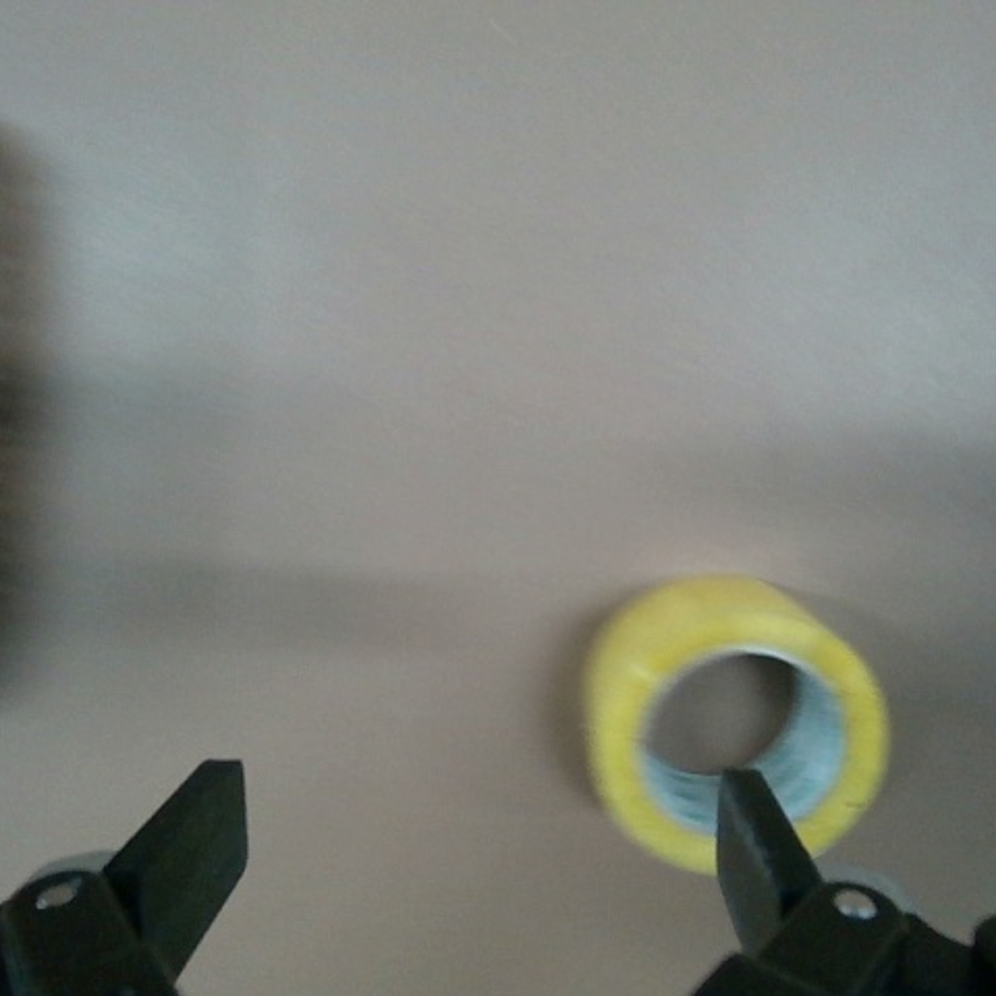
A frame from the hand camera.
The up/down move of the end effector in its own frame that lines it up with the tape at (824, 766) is 2.1in down.
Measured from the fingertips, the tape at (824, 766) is 8.0in away.
